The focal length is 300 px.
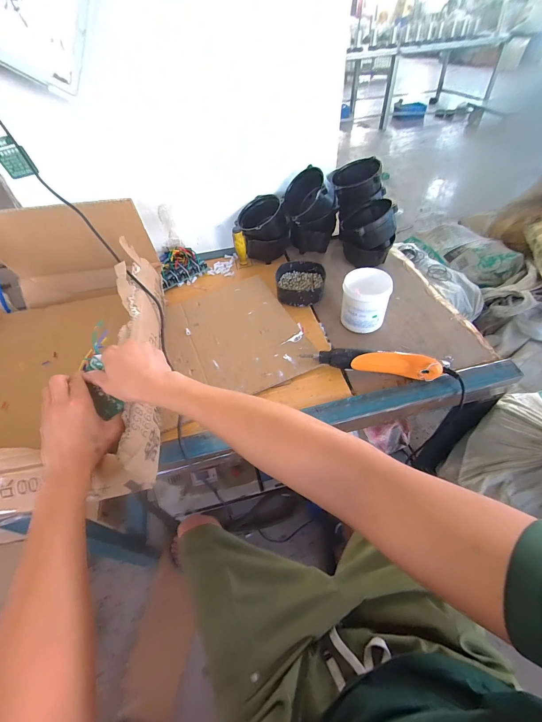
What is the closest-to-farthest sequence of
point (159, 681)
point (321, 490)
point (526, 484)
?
point (321, 490)
point (526, 484)
point (159, 681)

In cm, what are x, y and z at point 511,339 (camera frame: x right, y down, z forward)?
(111.1, -9.7, 137.8)

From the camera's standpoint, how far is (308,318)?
698mm

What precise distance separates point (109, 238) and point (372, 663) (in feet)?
2.836

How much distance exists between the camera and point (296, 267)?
0.770m

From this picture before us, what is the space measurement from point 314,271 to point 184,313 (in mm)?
342

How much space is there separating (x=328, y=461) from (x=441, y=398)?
0.400 meters

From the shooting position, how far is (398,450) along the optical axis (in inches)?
44.88

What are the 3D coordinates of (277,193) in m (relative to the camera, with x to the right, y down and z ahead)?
(0.018, -0.467, 0.834)

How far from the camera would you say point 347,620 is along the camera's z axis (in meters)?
0.483

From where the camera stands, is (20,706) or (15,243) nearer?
(20,706)

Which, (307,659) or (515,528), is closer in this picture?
(515,528)

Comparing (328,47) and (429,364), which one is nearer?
(429,364)

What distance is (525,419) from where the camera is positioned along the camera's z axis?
585mm

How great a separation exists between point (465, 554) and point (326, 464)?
11.2 cm

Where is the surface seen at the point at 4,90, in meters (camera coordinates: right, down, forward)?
(-0.508, -0.516, 0.568)

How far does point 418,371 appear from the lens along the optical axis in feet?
1.802

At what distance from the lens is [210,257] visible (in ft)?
2.984

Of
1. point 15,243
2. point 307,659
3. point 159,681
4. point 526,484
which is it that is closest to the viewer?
point 307,659

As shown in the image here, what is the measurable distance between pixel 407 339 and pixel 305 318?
0.225 metres

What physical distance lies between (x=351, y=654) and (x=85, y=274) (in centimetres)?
95.7

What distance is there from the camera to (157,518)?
1.053 meters

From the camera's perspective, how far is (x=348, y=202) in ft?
2.600
